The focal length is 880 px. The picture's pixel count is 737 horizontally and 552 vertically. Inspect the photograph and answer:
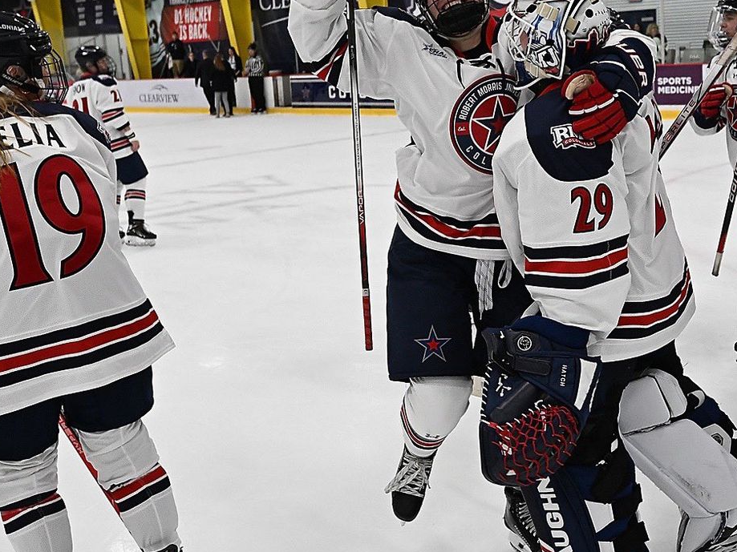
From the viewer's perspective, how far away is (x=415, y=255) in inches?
87.3

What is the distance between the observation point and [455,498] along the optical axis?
8.25 feet

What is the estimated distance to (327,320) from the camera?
167 inches

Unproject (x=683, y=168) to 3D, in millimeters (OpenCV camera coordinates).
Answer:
(2851, -966, 7566)

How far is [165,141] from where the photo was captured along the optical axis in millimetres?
13002

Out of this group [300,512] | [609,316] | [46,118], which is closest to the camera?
[609,316]

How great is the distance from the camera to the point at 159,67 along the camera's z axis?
22.2 m

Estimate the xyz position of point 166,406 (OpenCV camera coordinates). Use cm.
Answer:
(-71, 46, 343)

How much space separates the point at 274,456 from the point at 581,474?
136 cm

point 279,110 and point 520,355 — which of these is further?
point 279,110

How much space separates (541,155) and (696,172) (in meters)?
6.34

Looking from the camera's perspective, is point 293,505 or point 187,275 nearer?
point 293,505

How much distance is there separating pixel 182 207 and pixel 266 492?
16.8ft

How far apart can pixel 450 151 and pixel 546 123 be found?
60cm

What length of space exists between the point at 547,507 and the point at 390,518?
747 mm

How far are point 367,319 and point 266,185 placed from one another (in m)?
5.56

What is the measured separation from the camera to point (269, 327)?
423 centimetres

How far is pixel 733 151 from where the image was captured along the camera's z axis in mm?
3277

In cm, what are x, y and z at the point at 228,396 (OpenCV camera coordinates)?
(-50, 44, 347)

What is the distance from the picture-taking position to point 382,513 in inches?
98.2

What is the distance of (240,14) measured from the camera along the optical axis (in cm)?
1955

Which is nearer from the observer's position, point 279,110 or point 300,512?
point 300,512

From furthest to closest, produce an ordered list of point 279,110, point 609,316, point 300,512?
point 279,110, point 300,512, point 609,316
